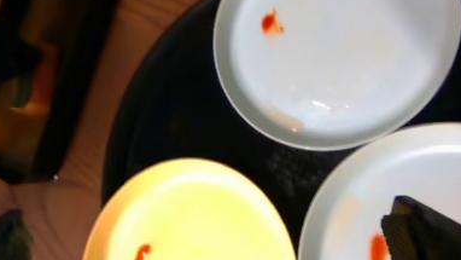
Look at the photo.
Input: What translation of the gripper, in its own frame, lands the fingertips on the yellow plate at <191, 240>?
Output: Left: 0.3 inches; down: 7.1 inches; forward: 6.9 inches
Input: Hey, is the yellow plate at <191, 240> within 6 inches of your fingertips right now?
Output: No
